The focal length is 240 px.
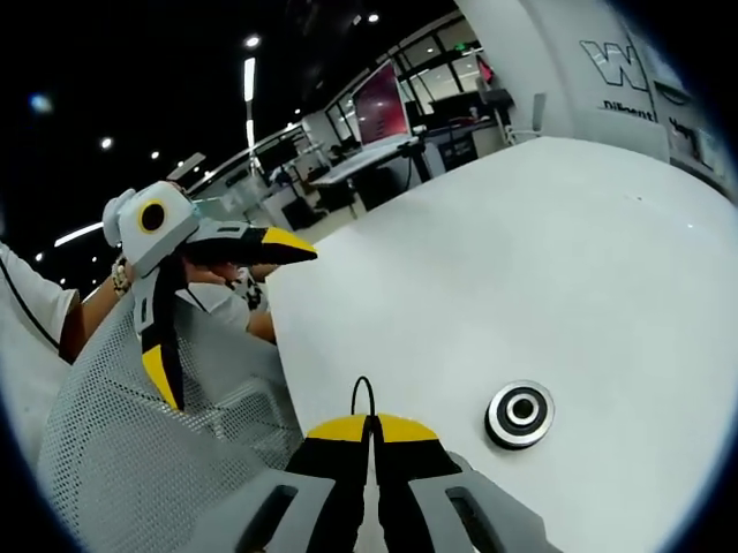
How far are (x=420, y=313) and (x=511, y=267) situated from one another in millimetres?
111

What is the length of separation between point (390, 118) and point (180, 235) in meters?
0.584

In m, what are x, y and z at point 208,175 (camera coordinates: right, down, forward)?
(-3.267, -2.338, 3.630)

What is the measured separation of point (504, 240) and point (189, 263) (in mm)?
354

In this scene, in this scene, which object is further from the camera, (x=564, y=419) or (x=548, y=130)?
(x=548, y=130)

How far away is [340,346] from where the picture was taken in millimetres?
237

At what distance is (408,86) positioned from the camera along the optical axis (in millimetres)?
2566

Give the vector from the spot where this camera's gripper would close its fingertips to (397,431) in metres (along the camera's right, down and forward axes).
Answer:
(0.006, -0.006, -0.040)

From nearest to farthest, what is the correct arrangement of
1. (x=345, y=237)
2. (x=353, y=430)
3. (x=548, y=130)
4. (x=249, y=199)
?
1. (x=353, y=430)
2. (x=345, y=237)
3. (x=548, y=130)
4. (x=249, y=199)

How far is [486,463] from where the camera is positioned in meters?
0.108

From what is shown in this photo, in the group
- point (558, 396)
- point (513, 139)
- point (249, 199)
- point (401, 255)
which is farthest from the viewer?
point (249, 199)

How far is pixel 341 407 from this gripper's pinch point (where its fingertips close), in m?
0.069

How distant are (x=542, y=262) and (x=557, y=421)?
16.9cm

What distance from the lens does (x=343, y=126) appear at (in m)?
4.015

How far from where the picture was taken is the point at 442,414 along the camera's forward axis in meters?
0.147

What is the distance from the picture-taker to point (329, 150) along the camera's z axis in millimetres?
3943

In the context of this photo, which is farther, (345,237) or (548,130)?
(548,130)

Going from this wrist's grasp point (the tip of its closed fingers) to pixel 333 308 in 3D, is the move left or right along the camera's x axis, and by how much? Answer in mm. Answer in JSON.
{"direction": "left", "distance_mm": 51}

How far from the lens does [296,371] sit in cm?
23.1

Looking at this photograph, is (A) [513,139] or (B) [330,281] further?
(A) [513,139]

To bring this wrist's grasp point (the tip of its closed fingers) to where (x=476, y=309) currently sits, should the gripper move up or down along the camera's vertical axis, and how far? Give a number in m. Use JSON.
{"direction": "up", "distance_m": 0.047}

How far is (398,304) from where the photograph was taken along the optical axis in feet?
0.827

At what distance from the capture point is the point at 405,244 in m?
0.347

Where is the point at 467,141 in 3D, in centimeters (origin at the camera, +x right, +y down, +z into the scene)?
(78.3, -125.0, 161.2)

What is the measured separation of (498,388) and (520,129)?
2.266m

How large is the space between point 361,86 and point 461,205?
0.543m

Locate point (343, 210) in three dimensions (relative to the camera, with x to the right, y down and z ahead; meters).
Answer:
(-0.418, -1.182, 3.330)
